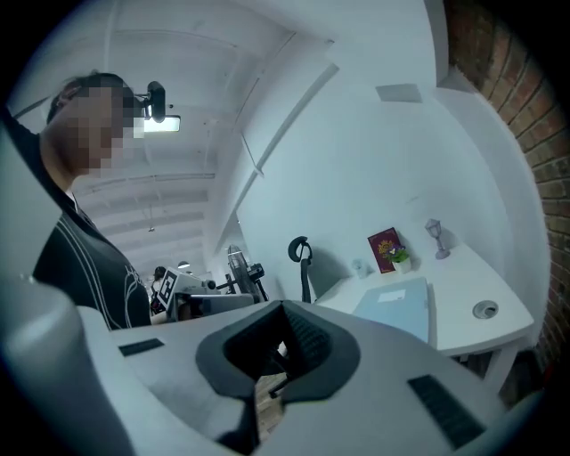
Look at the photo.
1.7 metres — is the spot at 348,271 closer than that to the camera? Yes
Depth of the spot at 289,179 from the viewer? 1.15 metres
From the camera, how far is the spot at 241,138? 1.57 metres
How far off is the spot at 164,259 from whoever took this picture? 3.79 metres
